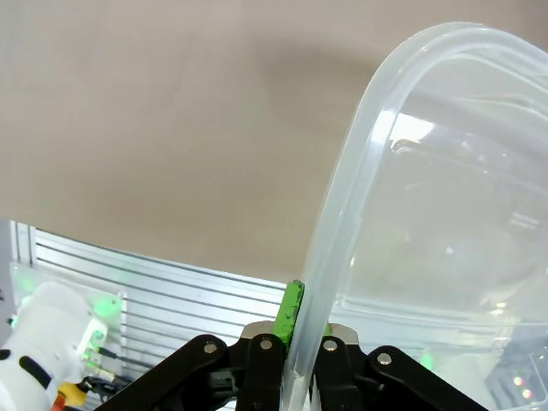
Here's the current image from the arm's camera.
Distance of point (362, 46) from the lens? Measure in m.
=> The depth at point (362, 46) is 0.297 m.
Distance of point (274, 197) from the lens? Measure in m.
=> The depth at point (274, 197) is 0.347 m.
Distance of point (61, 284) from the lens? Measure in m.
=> The depth at point (61, 284) is 0.528 m.
